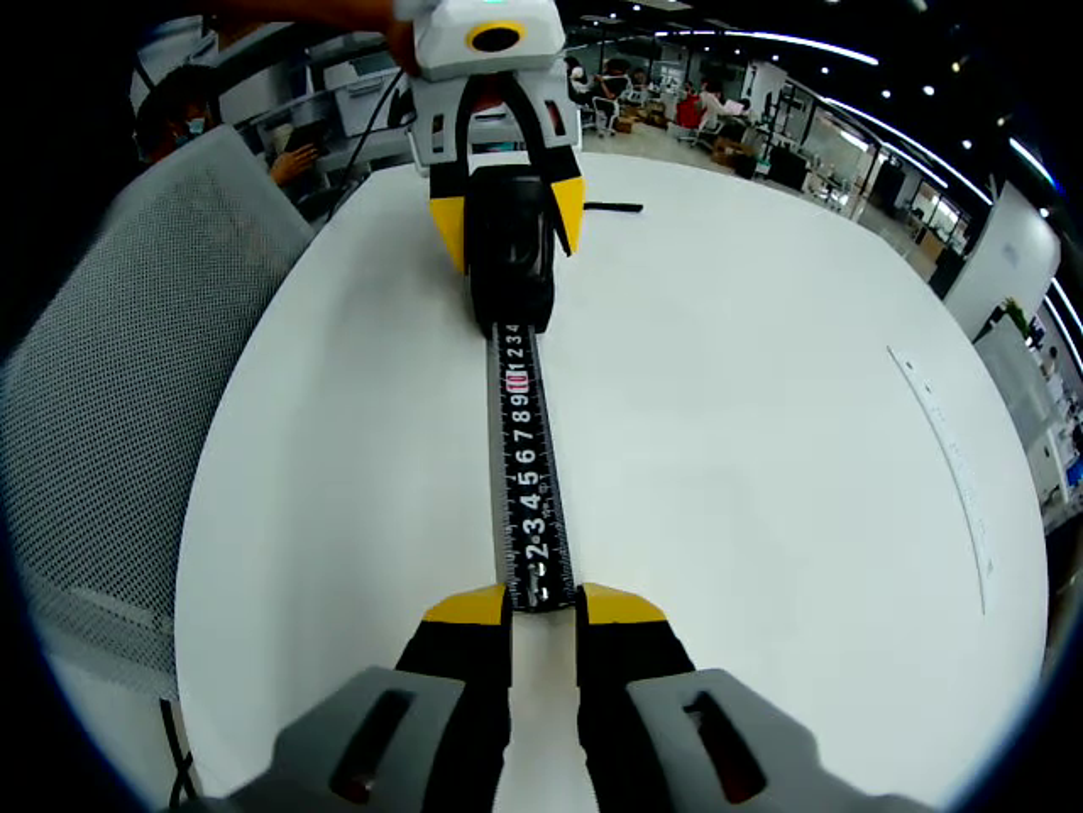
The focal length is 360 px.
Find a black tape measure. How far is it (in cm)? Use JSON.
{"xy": [538, 576], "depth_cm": 11.7}
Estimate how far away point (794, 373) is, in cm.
19.7
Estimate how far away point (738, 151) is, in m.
2.714
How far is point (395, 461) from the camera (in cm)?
15.3
